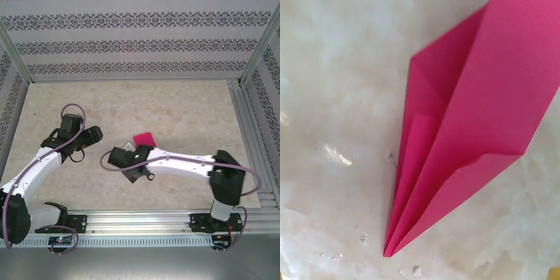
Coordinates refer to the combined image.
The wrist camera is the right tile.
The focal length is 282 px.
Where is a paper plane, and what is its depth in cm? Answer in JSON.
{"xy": [470, 121], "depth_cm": 18.6}
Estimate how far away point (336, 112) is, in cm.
16.3
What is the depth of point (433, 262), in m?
0.205
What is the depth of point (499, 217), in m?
0.223
